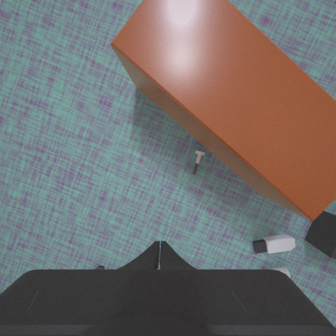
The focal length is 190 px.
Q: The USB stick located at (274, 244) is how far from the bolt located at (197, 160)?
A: Looks like 117 mm.
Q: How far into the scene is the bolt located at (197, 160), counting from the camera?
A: The depth is 192 mm.
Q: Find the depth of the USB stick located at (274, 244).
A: Its depth is about 195 mm.
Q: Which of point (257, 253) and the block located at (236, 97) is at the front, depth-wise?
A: Looks like the block located at (236, 97).
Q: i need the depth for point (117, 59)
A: Approximately 190 mm.
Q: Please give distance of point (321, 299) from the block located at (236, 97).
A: 249 mm or so.
